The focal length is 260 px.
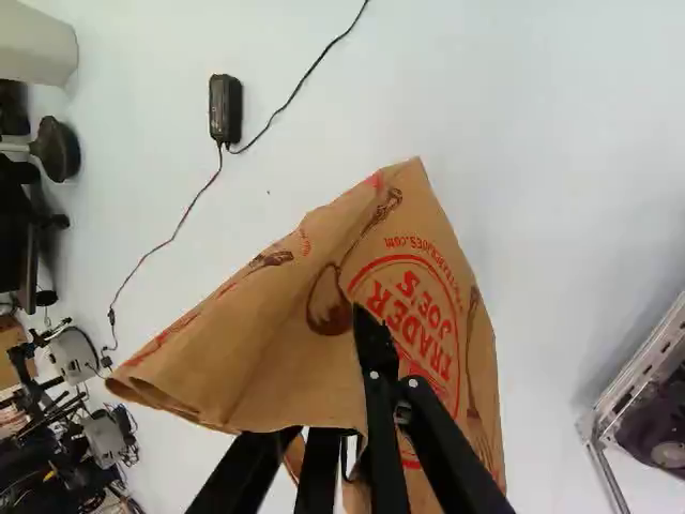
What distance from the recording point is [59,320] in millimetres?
1873

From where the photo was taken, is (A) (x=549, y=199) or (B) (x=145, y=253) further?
(B) (x=145, y=253)

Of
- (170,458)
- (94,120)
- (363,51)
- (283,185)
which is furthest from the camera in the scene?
(170,458)

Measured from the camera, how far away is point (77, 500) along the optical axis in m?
1.87

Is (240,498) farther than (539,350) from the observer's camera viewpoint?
No

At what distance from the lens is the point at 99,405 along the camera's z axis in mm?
1934

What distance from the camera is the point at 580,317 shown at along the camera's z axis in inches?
20.23

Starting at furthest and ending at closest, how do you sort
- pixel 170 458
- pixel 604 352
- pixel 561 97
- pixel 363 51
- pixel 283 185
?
1. pixel 170 458
2. pixel 283 185
3. pixel 363 51
4. pixel 604 352
5. pixel 561 97

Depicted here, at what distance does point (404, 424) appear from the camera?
126 mm

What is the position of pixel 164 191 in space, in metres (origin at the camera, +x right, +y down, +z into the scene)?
(-0.746, -0.305, 1.009)

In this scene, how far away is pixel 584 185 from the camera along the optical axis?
0.47 metres

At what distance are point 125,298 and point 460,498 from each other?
176.7 cm

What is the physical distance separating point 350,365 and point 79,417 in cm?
317.1

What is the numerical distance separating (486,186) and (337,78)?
1.451 feet

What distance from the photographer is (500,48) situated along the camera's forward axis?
47.7 cm

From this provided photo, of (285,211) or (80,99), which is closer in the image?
(285,211)

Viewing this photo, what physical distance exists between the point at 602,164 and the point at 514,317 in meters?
0.33

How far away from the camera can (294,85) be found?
67.7 centimetres

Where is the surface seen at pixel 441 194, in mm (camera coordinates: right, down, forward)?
(204, -167, 583)

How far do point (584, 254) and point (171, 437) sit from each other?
2077mm

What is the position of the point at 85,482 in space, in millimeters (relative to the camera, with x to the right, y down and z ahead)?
(-1799, 1446, 1620)

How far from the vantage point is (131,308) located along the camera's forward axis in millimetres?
1344

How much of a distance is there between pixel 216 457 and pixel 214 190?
4.363 ft
